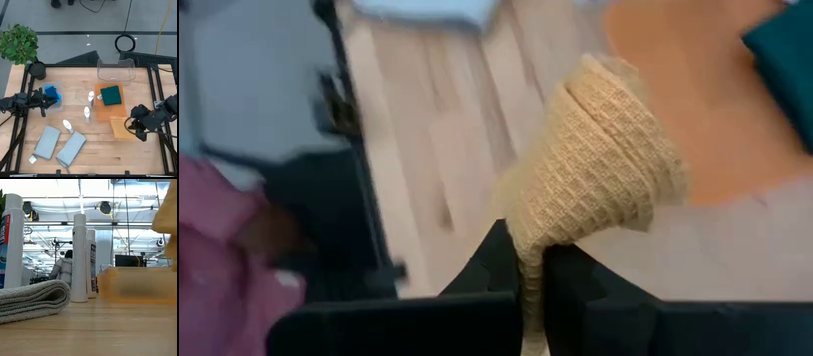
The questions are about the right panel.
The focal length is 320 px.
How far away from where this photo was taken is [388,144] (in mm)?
393

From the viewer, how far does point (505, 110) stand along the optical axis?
1.149 ft

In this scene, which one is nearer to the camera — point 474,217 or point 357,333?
point 357,333

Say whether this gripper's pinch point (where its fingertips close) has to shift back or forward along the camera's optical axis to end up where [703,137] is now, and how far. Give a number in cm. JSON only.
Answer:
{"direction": "forward", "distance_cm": 18.2}

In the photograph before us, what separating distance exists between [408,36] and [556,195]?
1.254 feet

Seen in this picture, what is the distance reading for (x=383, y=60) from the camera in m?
0.40

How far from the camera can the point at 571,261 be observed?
74 millimetres

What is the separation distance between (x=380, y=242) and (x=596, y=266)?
36.5cm

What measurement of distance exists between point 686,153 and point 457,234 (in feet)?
0.81

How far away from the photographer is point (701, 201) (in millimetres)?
290

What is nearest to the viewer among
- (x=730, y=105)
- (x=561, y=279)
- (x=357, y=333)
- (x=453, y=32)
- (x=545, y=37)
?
(x=357, y=333)

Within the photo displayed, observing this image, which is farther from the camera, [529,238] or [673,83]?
[673,83]

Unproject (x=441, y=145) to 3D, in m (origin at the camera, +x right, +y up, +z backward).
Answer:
(-0.065, 0.042, -0.372)

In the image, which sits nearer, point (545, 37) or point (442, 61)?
point (545, 37)

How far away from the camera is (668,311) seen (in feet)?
0.12

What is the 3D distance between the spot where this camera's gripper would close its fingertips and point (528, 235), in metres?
0.03

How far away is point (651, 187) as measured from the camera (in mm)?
82

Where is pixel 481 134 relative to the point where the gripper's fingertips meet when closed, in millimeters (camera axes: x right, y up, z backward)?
(-28, 71, -248)

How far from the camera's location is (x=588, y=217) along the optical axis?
0.08 metres

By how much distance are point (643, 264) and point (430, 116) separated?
0.911ft

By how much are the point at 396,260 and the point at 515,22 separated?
0.31m

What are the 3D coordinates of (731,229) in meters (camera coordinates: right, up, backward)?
(0.210, -0.043, -0.283)

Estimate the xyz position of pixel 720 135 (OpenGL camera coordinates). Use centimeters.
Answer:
(20.2, 4.1, -28.7)

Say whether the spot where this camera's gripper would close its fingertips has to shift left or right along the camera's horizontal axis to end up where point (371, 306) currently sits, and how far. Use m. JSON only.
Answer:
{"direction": "left", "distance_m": 0.024}

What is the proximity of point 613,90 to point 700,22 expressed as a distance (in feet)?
0.98

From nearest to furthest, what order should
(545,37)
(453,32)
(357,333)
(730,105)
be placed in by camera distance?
(357,333), (730,105), (545,37), (453,32)

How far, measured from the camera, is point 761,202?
277 millimetres
